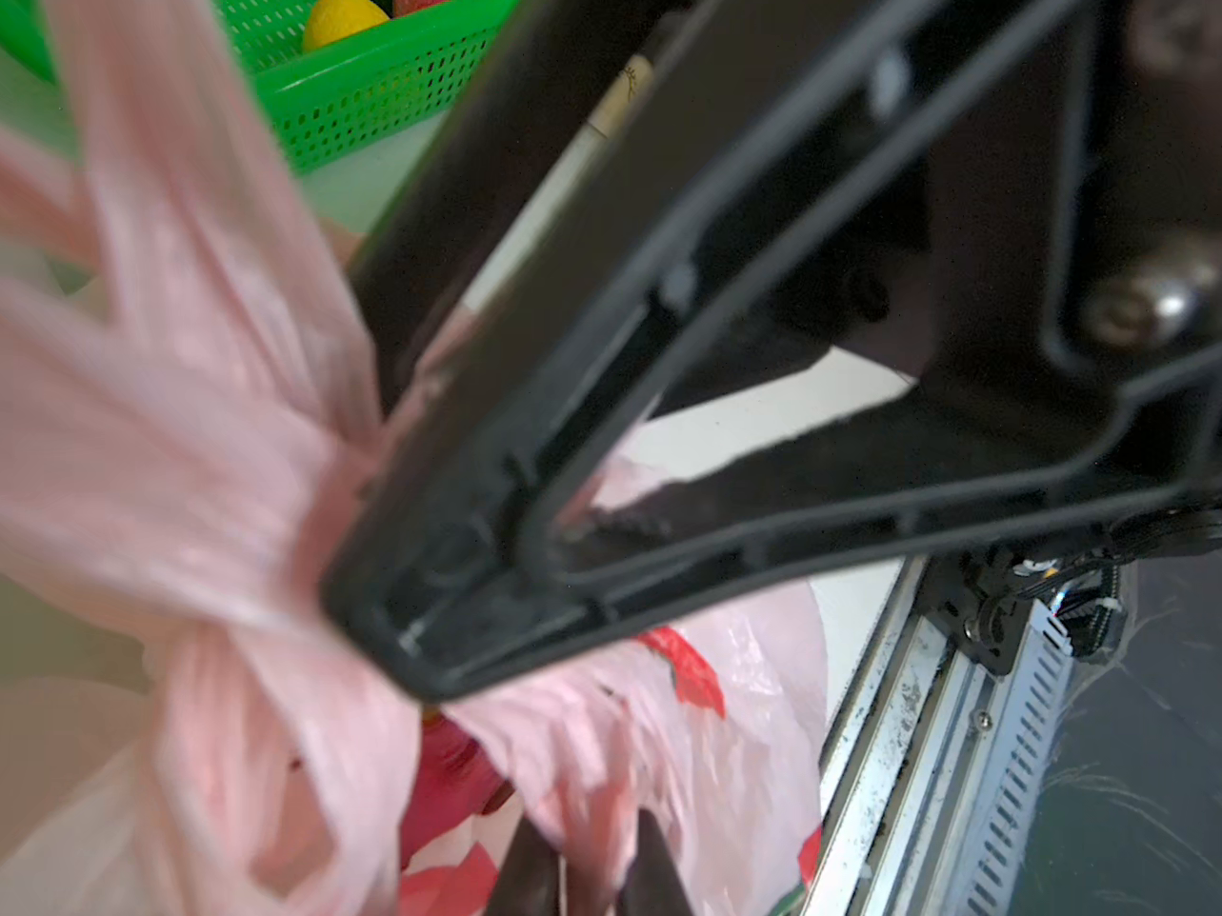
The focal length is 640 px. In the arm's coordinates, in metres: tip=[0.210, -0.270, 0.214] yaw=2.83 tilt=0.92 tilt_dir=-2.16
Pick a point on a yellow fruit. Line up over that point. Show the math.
Yellow fruit: pixel (335, 17)
Spot straight below the gripper: (586, 852)
Error right in the picture ≈ -0.081 m
Error up in the picture ≈ 0.328 m
Picture right, in the arm's axes = (cos(yaw), sin(yaw)) = (cos(2.83), sin(2.83)) = (-0.952, 0.307)
Picture up, in the arm's axes = (-sin(yaw), cos(yaw)) = (-0.307, -0.952)
Move = error right × picture right + error up × picture up = -0.081 × (-0.952, 0.307) + 0.328 × (-0.307, -0.952) = (-0.024, -0.337) m
New position = tip + move = (0.210, -0.270) + (-0.024, -0.337) = (0.186, -0.607) m
Length of the move = √((-0.024)² + (-0.337)²) = 0.338 m
Lined up already (within 0.02 m)? 0.338 ≥ 0.02, so no
